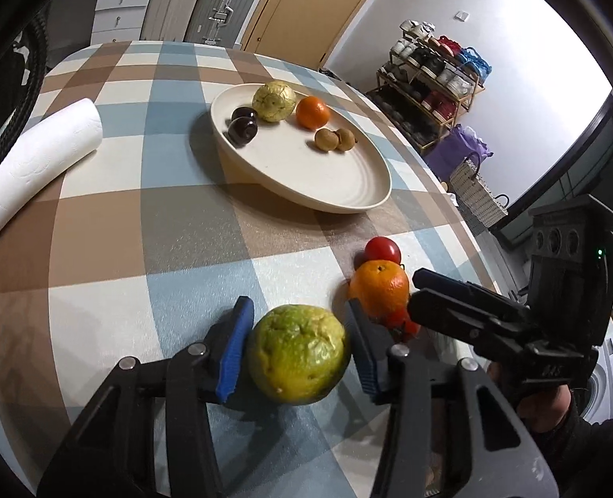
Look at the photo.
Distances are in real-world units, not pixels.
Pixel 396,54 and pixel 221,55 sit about 2.058 m from each other.
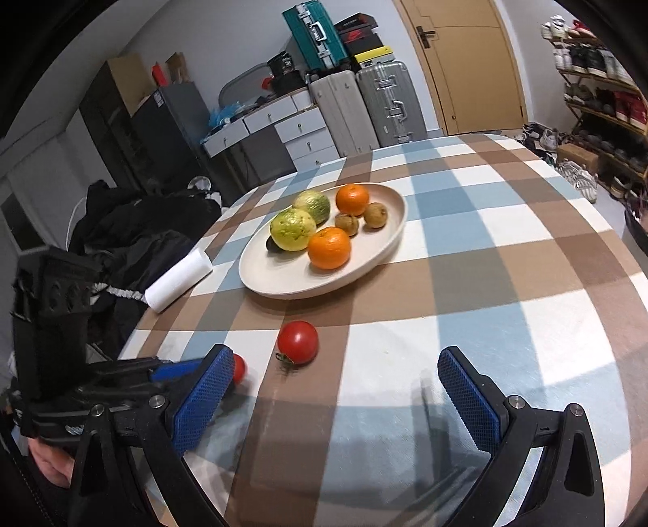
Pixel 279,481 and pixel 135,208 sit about 0.991 m from each other.
